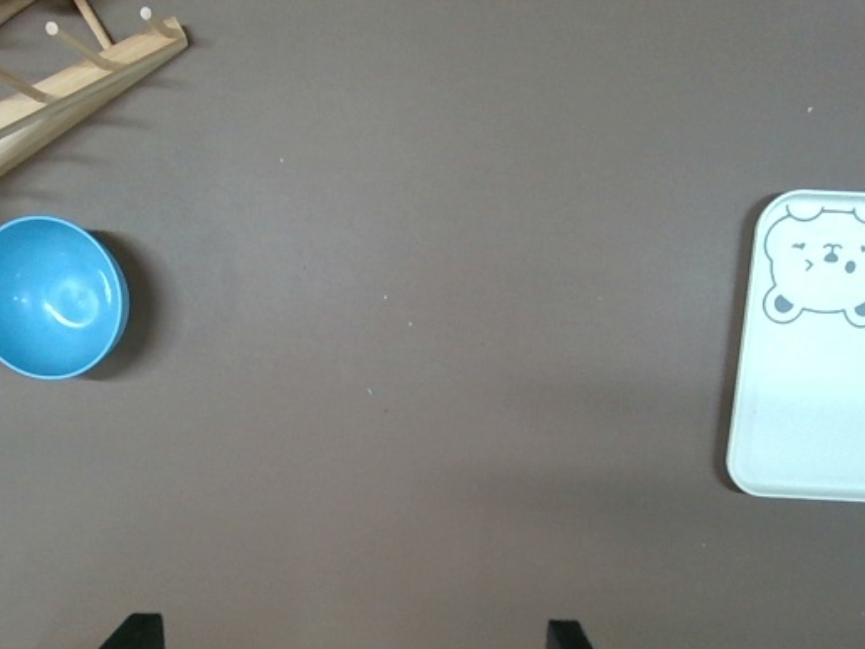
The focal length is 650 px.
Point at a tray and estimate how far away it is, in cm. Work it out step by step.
Pixel: (830, 418)
Opposite edges: (826, 498), (841, 193)
Apparent size = √((841 − 826)² + (498 − 193)²) = 305 px
Real size ≈ 26.8 cm
Distance = focal length × real size ÷ apparent size = 650 × 26.8 ÷ 305 = 57.1 cm
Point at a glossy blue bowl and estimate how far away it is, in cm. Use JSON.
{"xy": [47, 292], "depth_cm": 57.5}
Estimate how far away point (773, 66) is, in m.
0.539
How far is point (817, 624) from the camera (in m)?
0.610
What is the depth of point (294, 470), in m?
0.609
